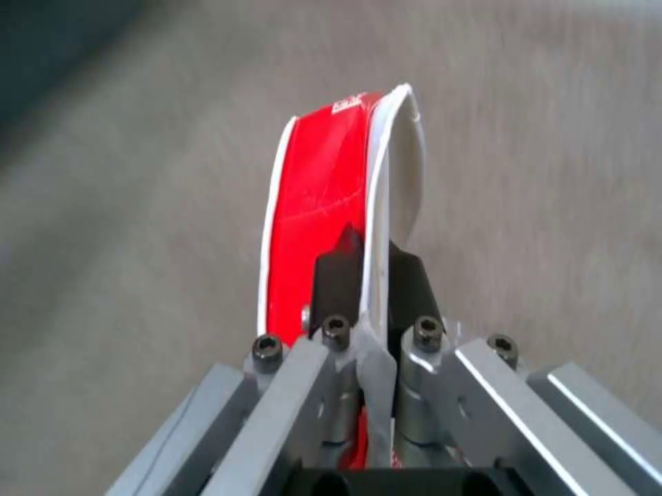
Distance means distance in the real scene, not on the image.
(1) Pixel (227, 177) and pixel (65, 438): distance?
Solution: 0.229 m
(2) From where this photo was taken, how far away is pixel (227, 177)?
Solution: 0.378 m
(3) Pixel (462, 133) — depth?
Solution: 0.368 m
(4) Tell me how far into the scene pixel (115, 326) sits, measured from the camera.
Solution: 0.311 m
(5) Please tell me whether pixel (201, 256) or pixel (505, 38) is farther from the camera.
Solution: pixel (505, 38)
